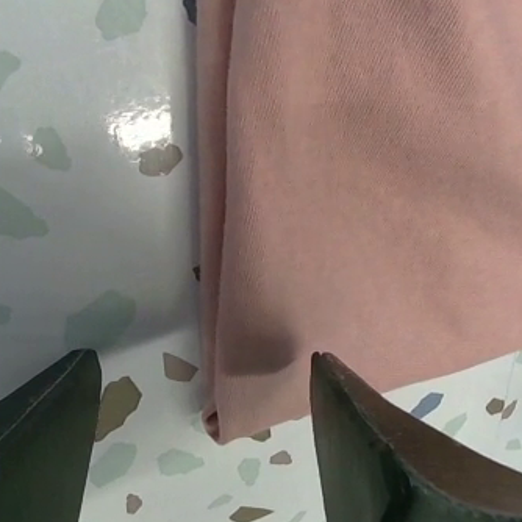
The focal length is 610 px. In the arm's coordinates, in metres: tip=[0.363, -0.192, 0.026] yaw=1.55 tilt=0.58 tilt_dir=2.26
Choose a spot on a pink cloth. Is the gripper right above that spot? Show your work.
Pink cloth: at (464, 77)
Where the gripper would land: (179, 329)
Offset right in the picture ~ 0.057 m
Offset up in the picture ~ 0.066 m
Picture right, in the arm's axes = (cos(yaw), sin(yaw)) = (cos(1.55), sin(1.55)) = (0.021, 1.000)
Picture up, in the arm's axes = (-sin(yaw), cos(yaw)) = (-1.000, 0.021)
Move = offset right * picture right + offset up * picture up = 0.057 * (0.021, 1.000) + 0.066 * (-1.000, 0.021) = (-0.065, 0.058) m
Target = tip + move = (0.363, -0.192) + (-0.065, 0.058) = (0.298, -0.134) m
Distance to move = sqrt((-0.065)**2 + 0.058**2) = 0.087 m
Lined up (within 0.02 m)? 0.087 >= 0.02, so no
